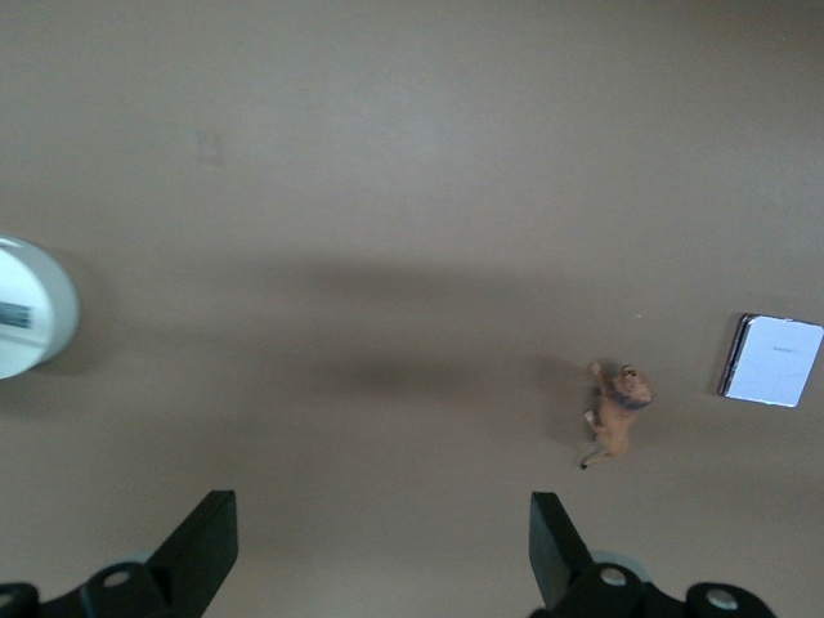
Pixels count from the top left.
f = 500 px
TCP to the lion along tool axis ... 0.275 metres
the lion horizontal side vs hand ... right
